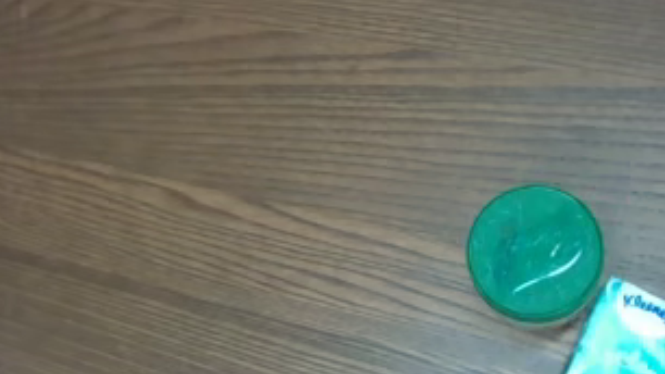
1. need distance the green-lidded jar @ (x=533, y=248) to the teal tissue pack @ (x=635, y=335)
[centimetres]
Approx. 8.4 centimetres
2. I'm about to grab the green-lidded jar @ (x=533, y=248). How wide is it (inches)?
Approx. 2.5 inches
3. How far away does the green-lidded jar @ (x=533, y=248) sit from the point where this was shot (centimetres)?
Approx. 34.1 centimetres
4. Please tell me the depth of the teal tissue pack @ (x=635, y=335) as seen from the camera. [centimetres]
Approx. 37.5 centimetres
